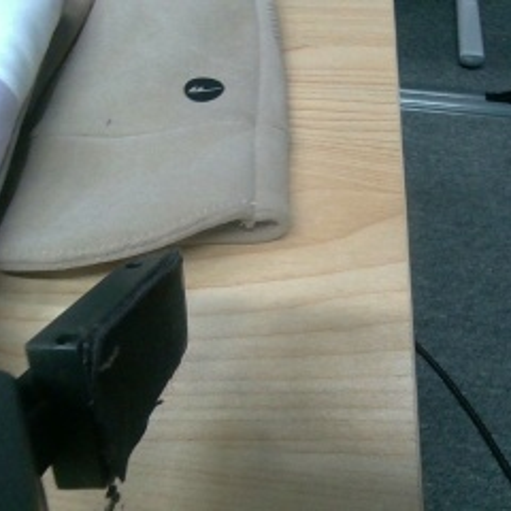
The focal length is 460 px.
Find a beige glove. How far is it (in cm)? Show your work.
Pixel: (156, 167)
Opposite edges: (30, 135), (286, 135)
Span in pixels = 286 - 30 = 256 px
Physical span ≈ 9.0 cm
Depth = focal length × physical span / span in pixels = 460 × 9.0 / 256 = 16.2 cm
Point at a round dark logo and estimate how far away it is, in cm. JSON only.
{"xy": [203, 90], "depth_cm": 17.2}
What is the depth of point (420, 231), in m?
0.94
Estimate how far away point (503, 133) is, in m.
1.15
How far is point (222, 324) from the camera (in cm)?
12.5
